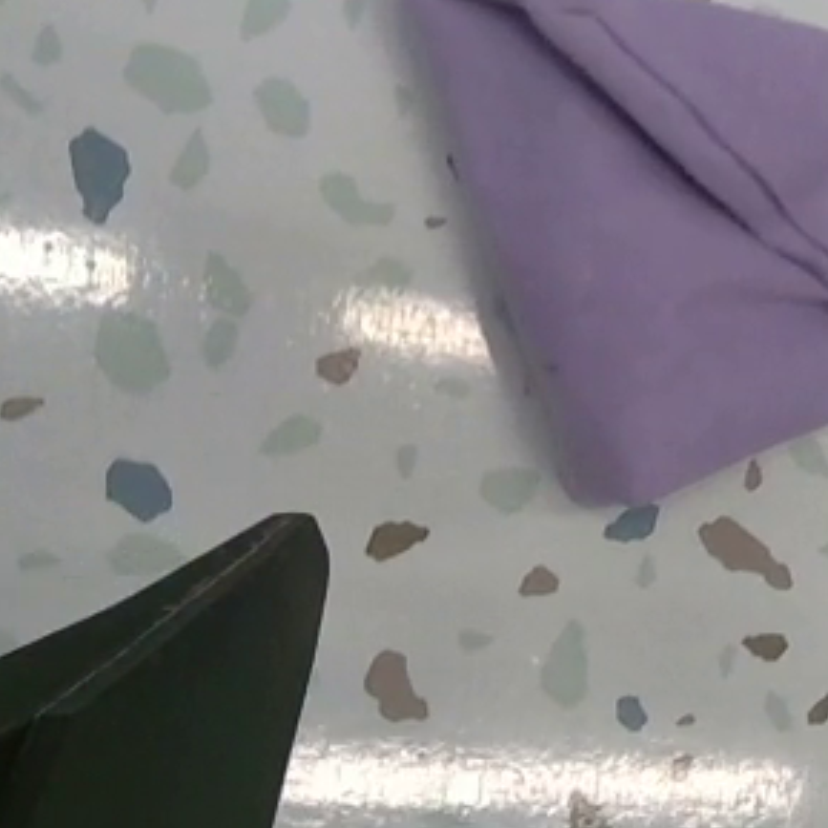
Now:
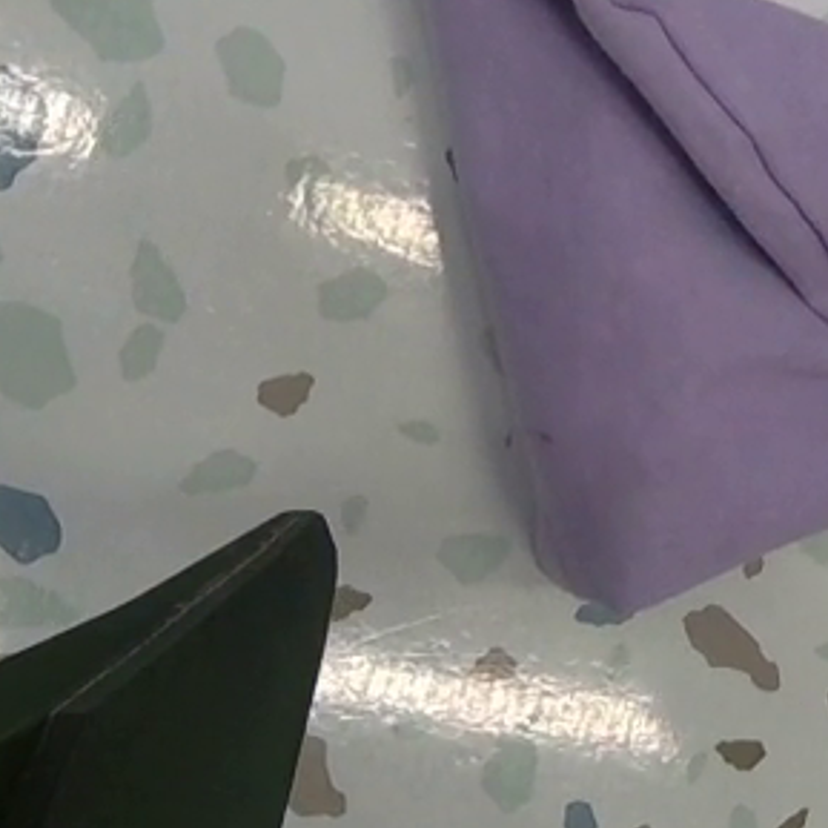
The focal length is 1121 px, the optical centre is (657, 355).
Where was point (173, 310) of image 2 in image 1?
[242, 306]
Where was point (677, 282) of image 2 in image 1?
[645, 228]
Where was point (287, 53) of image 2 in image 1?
[310, 92]
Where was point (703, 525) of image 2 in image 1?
[694, 426]
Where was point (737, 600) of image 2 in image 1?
[743, 510]
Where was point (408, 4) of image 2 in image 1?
[401, 43]
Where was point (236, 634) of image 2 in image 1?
on the gripper
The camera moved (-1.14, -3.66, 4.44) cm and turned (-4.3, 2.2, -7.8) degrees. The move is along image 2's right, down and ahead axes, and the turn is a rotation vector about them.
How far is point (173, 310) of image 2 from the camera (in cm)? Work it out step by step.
Match in image 1: (242, 306)
Lens distortion: small
Corrected for the turn = (242, 306) rotated by (4.3, -2.2, 7.8) degrees = (205, 160)
Disparity in y = 160 - 310 = -150 px
Pixels from centre = 160 - 355 = -195 px
Depth = (focal length · move down - pixels from centre · move ahead) / disparity = (1121 · (-3.66) - (-195) · 4.44) / (-150) = (-4102.86 - (-865.8)) / (-150) = -3237.06 / (-150) = 21.6 cm
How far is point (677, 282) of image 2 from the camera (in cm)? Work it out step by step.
Match in image 1: (645, 228)
Lens distortion: small
Corrected for the turn = (645, 228) rotated by (4.3, -2.2, 7.8) degrees = (625, 139)
Disparity in y = 139 - 282 = -143 px
Pixels from centre = 139 - 355 = -216 px
Depth = (focal length · move down - pixels from centre · move ahead) / disparity = (1121 · (-3.66) - (-216) · 4.44) / (-143) = (-4102.86 - (-959.04)) / (-143) = -3143.82 / (-143) = 22.0 cm
